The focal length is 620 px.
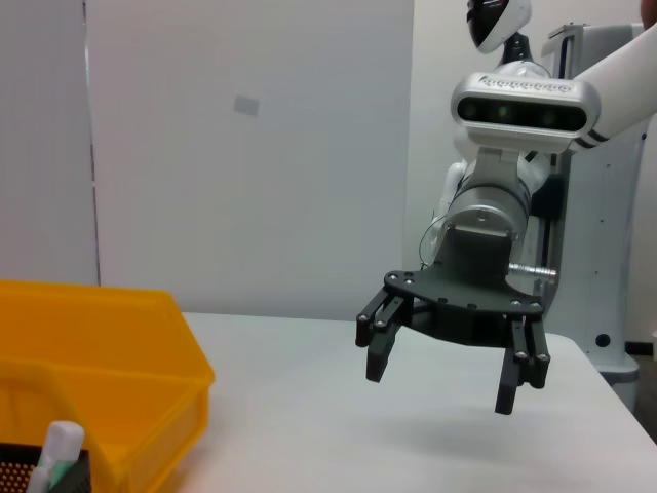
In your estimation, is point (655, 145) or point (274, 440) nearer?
point (274, 440)

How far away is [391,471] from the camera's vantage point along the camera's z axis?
0.449m

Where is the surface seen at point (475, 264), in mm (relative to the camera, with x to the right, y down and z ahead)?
(96, 10, 390)

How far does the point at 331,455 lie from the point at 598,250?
173.9 centimetres

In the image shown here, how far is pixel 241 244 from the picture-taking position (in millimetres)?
824

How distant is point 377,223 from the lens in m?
0.804

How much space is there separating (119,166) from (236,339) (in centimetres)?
28.2

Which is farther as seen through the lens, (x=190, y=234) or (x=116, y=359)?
(x=190, y=234)

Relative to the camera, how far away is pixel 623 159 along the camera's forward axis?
1.918 m

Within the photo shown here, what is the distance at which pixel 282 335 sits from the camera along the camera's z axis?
2.396ft

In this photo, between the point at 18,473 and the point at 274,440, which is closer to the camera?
the point at 18,473

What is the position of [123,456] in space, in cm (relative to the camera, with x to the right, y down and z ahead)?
(-10.8, 11.3, 34.5)

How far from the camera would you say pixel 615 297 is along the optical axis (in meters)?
2.006

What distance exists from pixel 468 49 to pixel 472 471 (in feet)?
7.662

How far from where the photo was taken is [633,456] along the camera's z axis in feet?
1.557

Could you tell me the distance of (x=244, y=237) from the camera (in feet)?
2.695

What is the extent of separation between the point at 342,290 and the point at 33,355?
0.430 m
